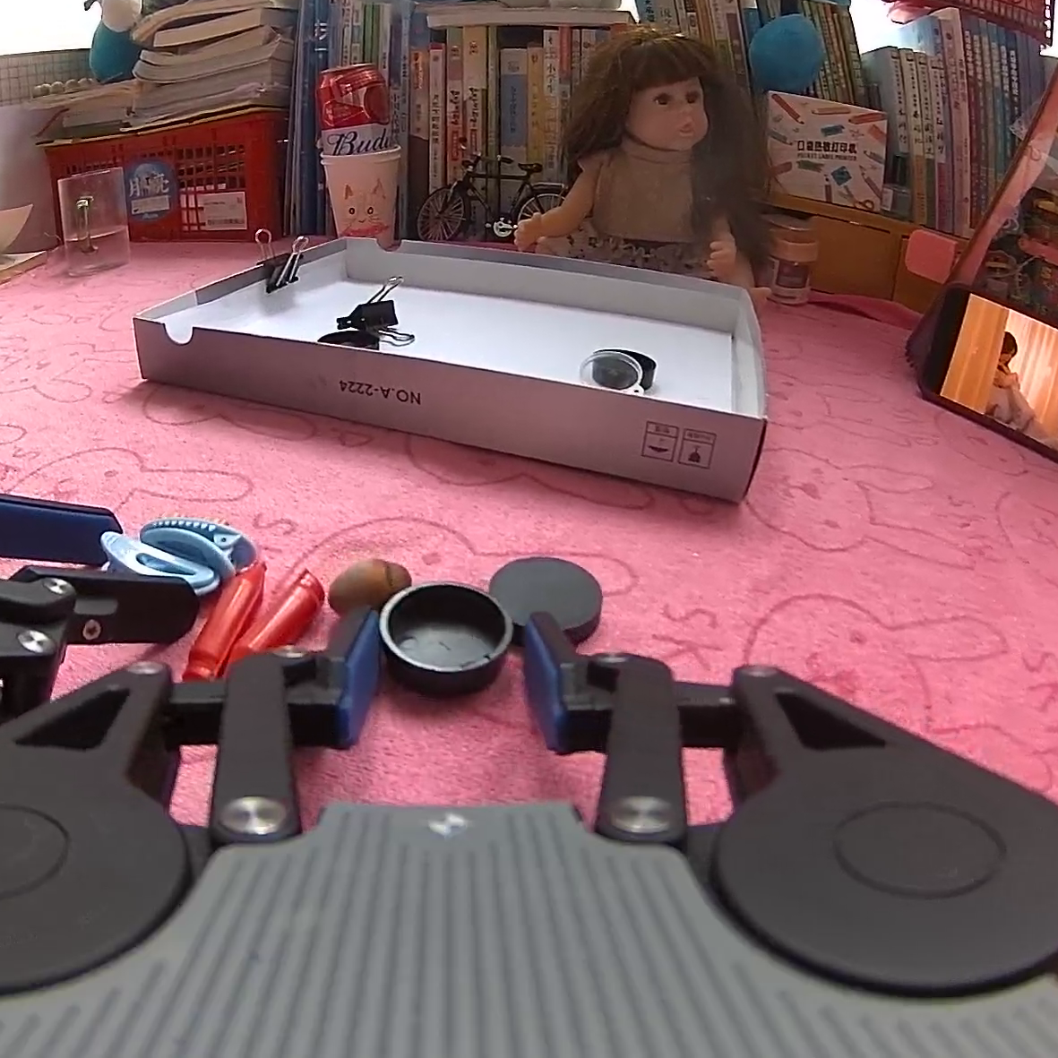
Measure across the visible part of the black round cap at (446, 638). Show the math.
True size ~ 2.8 cm
Endpoints: (446, 583), (446, 696)
Size in pixels = 696 - 583 = 113 px
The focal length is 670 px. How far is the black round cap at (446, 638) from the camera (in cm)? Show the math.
Depth = focal length * true size / size in pixels = 670 * 2.8 / 113 = 16.6 cm
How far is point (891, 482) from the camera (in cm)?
26.0
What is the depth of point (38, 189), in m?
0.74
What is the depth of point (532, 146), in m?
0.63
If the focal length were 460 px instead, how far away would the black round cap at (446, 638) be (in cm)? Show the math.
Depth = focal length * true size / size in pixels = 460 * 2.8 / 113 = 11.4 cm
